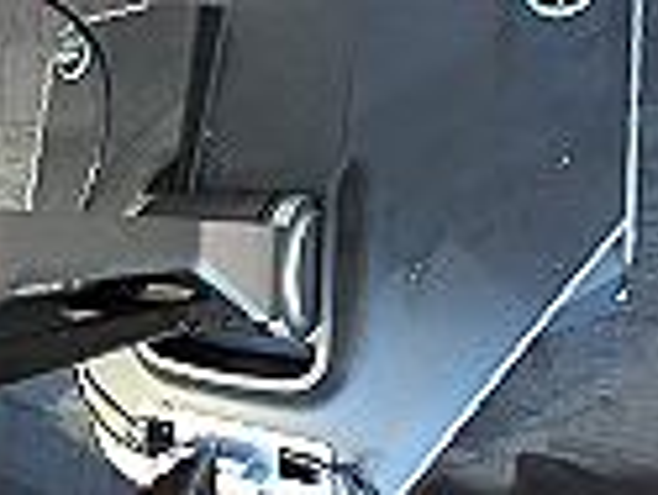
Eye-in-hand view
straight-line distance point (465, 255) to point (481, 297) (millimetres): 37
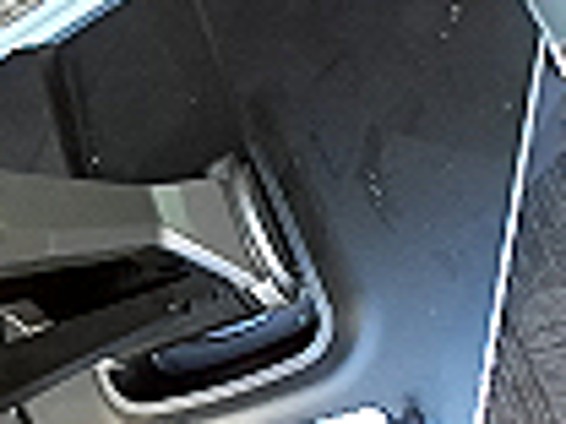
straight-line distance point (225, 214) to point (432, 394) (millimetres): 211
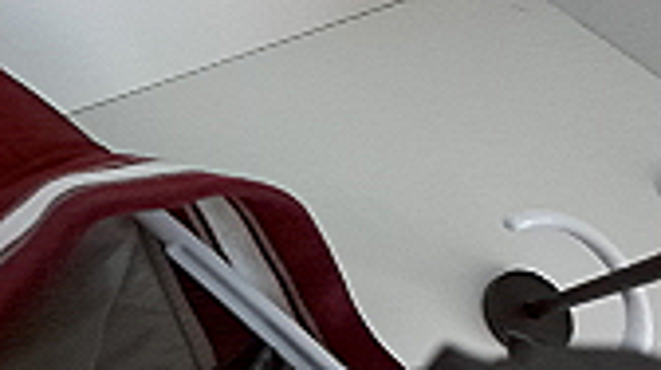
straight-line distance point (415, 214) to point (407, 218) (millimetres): 6
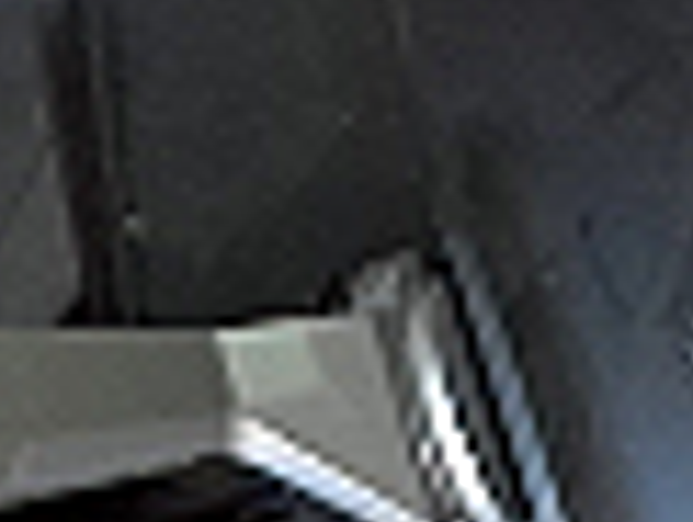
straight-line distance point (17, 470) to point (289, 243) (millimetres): 307
